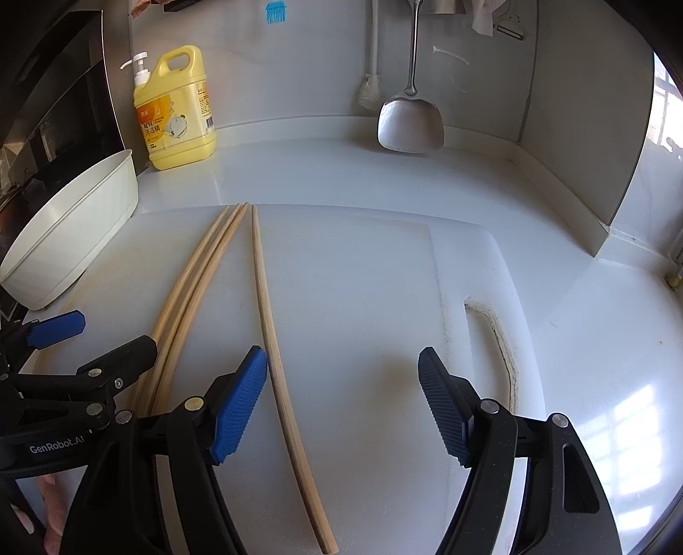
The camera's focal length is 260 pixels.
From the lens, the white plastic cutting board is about 15 cm away.
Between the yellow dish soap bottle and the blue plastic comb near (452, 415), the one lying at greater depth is the yellow dish soap bottle.
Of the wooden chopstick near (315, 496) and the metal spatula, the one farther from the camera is the metal spatula.
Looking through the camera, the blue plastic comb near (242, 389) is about 9 cm away.
